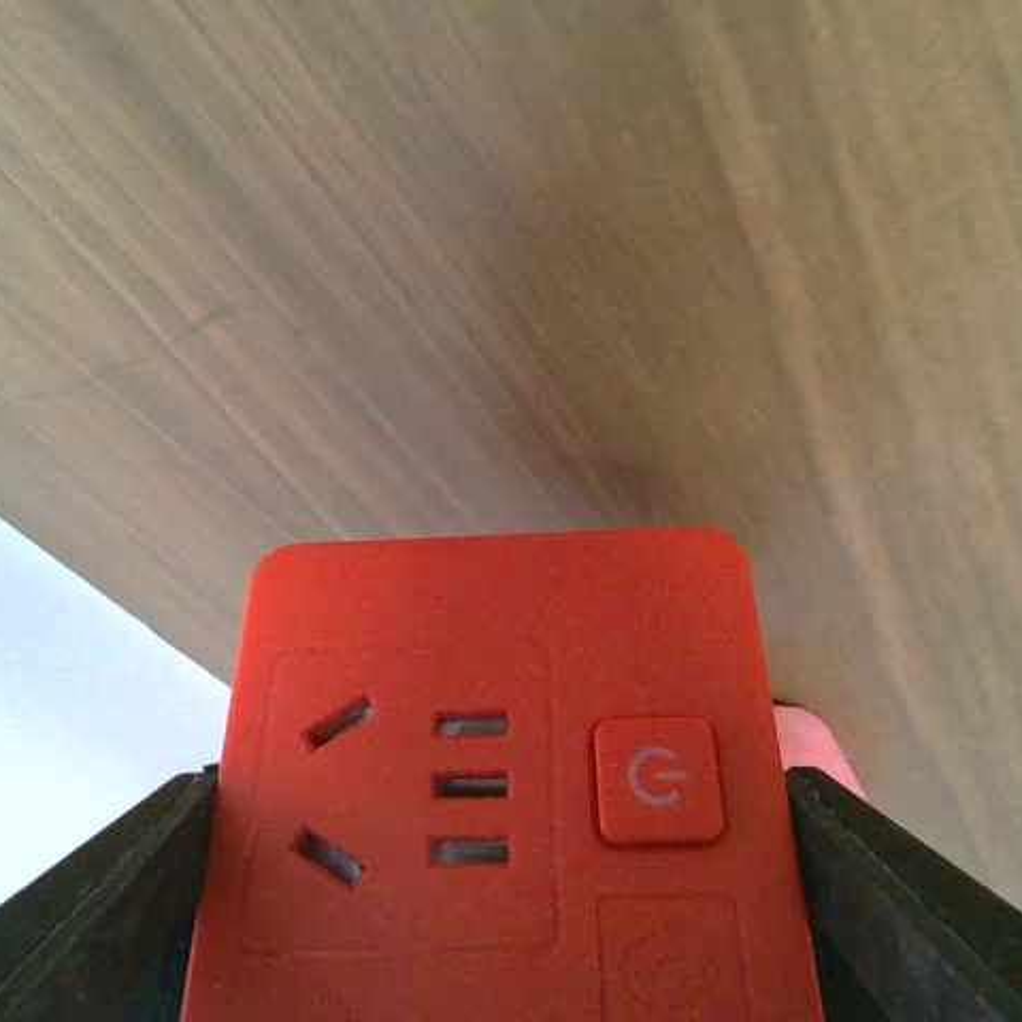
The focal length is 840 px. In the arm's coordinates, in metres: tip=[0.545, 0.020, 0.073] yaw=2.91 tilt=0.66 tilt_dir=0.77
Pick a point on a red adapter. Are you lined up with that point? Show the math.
Red adapter: at (501, 808)
Going straight down, the gripper lands at: (640, 463)
Offset right in the image ≈ 0.001 m
Offset up in the image ≈ 0.014 m, after correcting for the viewing angle (in raw pixels, the point is below the landing spot)
Image right, in the arm's axes = (cos(yaw), sin(yaw)) = (cos(2.91), sin(2.91)) = (-0.973, 0.230)
Image up, in the arm's axes = (-sin(yaw), cos(yaw)) = (-0.230, -0.973)
Move = offset right · image right + offset up · image up = 0.001 · (-0.973, 0.230) + 0.014 · (-0.230, -0.973) = (-0.004, -0.013) m
Target = tip + move = (0.545, 0.020) + (-0.004, -0.013) = (0.541, 0.007) m
Distance to move = √((-0.004)² + (-0.013)²) = 0.014 m
Lined up (within 0.02 m)? 0.014 < 0.02, so yes
